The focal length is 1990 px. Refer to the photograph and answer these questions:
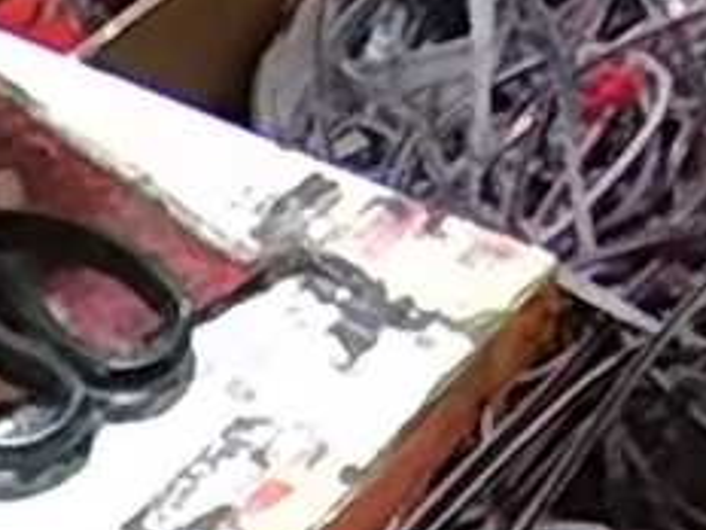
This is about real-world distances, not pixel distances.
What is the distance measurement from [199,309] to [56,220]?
0.189ft

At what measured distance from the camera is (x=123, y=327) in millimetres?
628

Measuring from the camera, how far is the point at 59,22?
6.831ft

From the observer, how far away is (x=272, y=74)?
44.90 inches

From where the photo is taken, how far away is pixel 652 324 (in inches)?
37.55

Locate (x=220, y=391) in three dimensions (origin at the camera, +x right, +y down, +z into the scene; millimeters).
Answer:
(-41, 39, 618)

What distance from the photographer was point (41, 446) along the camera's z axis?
1.936ft

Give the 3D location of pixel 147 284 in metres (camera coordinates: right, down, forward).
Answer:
(-0.066, 0.006, 0.639)

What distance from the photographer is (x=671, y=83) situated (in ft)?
3.335

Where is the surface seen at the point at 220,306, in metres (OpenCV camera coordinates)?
(-0.043, 0.013, 0.643)

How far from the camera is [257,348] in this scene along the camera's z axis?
635 millimetres

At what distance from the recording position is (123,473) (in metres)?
0.588

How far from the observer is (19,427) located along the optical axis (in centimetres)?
59.2
